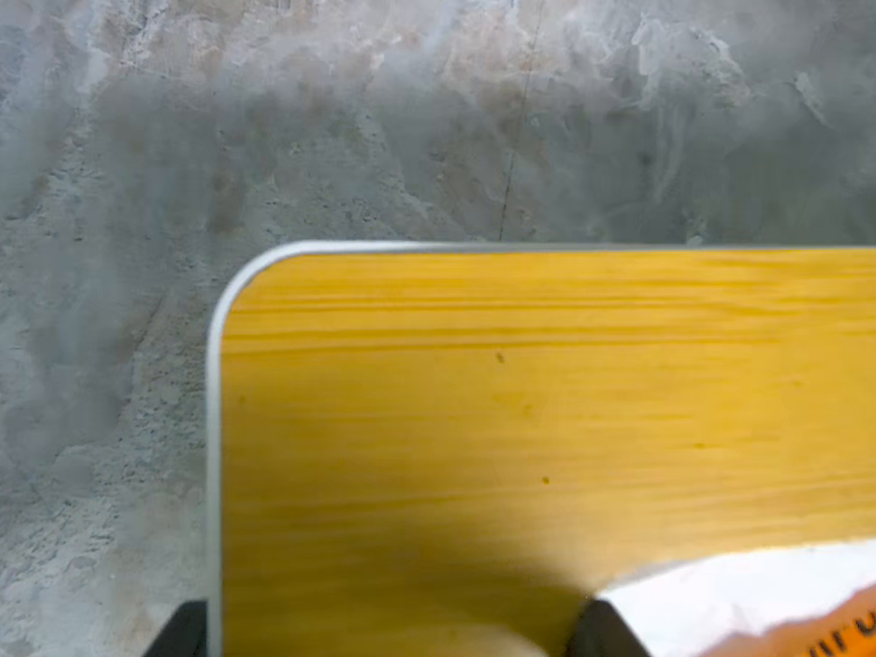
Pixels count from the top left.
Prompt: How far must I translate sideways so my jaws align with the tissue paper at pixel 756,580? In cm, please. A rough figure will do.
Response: Right by 6cm.

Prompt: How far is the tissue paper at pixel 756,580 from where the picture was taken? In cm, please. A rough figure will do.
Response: 10cm.

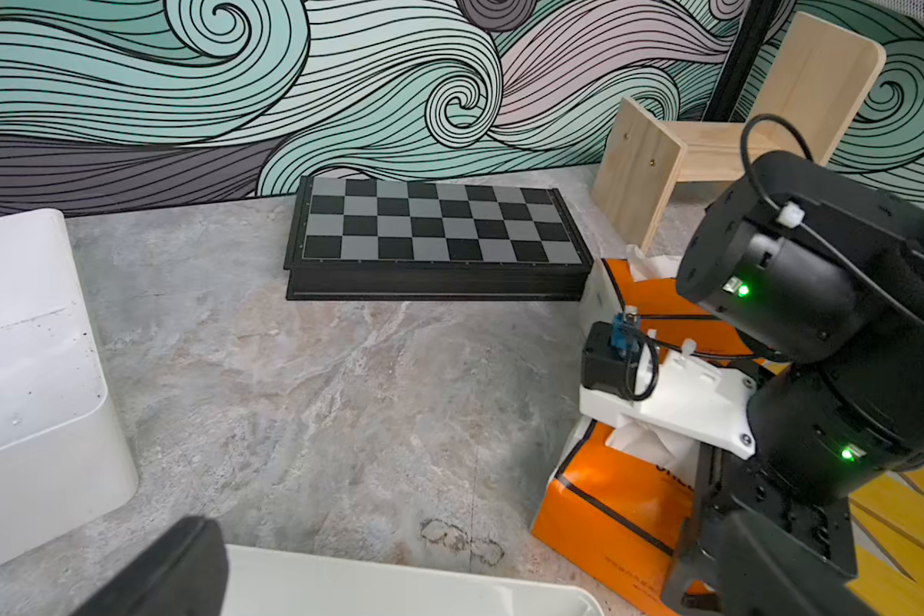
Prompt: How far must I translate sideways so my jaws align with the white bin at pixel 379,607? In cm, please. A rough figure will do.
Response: Left by 5cm.

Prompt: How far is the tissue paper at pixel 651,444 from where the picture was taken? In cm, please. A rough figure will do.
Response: 31cm.

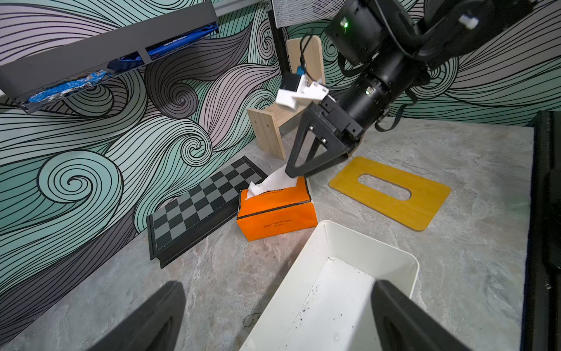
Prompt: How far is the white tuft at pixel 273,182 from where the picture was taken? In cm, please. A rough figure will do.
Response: 42cm.

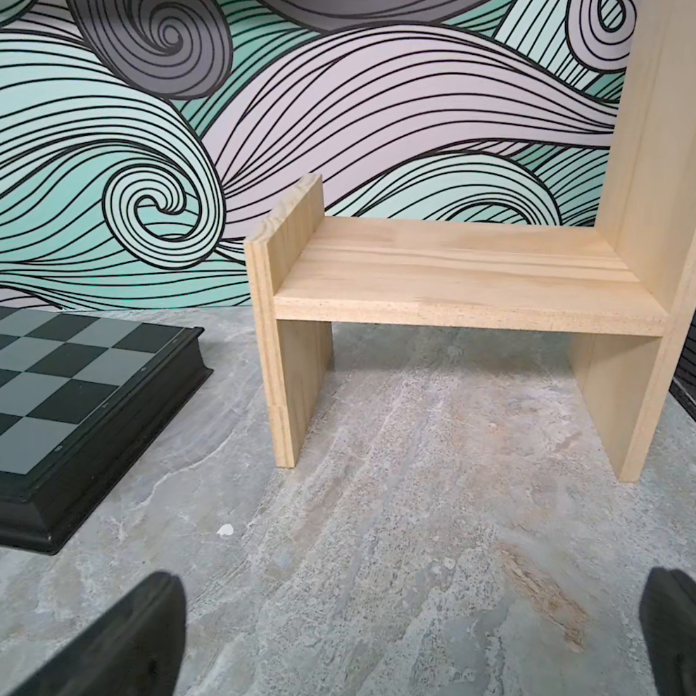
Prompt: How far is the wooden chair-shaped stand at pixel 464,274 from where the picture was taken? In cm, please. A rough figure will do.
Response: 28cm.

